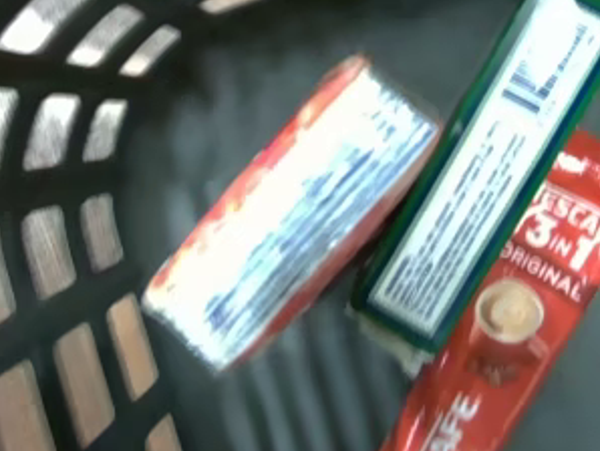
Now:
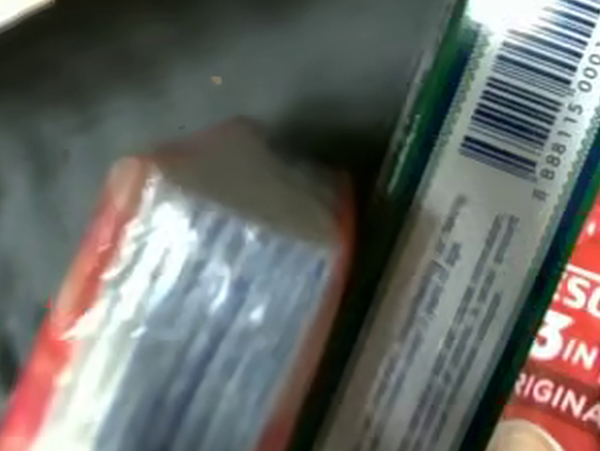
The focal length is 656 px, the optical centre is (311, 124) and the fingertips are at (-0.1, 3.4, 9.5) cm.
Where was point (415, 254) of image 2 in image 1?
[468, 148]
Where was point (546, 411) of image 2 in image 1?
[534, 279]
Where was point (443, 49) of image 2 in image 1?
[500, 41]
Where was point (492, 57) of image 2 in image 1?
[524, 48]
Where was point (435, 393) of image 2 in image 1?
[469, 225]
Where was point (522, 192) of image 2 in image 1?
[531, 122]
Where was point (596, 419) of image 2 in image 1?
[565, 288]
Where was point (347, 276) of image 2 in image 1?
[434, 148]
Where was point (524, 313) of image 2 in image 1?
[524, 189]
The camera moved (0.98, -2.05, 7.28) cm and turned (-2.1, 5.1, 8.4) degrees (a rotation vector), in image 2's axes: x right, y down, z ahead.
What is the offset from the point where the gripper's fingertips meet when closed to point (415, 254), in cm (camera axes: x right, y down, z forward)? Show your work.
Match in image 1: (468, 148)
Lens distortion: small
With the camera's turn undone = (468, 148) rotated by (2.1, -5.1, -8.4) degrees = (408, 105)
Shift in y = 105 − 254 = -149 px
Pixels from centre = 105 − 124 = -19 px
Depth = (focal length × move down − pixels from centre × move ahead) / shift = (656 × (-2.05) − (-19) × 7.28) / (-149) = (-1344.8 − (-138.32)) / (-149) = -1206.48 / (-149) = 8.1 cm
Right of the camera = (x − centre x) × depth / focal length = (415 − 311) × 8.1 / 656 = 1.3 cm
Down from the camera = (y − centre y) × depth / focal length = (254 − 124) × 8.1 / 656 = 1.6 cm
Offset = (right, down, depth) − fingertips = (1.3, 1.6, 8.1) − (-0.1, 3.4, 9.5) = (1.4, -1.8, -1.4) cm
Would closing now pinch that exact spot? no
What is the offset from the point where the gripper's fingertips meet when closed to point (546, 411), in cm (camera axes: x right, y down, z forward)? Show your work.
Match in image 1: (534, 279)
Lens distortion: small
With the camera's turn undone = (534, 279) rotated by (2.1, -5.1, -8.4) degrees = (487, 221)
Shift in y = 221 − 411 = -190 px
Pixels from centre = 221 − 124 = 97 px
Depth = (focal length × move down − pixels from centre × move ahead) / shift = (656 × (-2.05) − 97 × 7.28) / (-190) = (-1344.8 − 706.16) / (-190) = -2050.96 / (-190) = 10.8 cm
Right of the camera = (x − centre x) × depth / focal length = (546 − 311) × 10.8 / 656 = 3.9 cm
Down from the camera = (y − centre y) × depth / focal length = (411 − 124) × 10.8 / 656 = 4.7 cm
Offset = (right, down, depth) − fingertips = (3.9, 4.7, 10.8) − (-0.1, 3.4, 9.5) = (4.0, 1.3, 1.3) cm
Would closing now pinch that exact spot? maybe
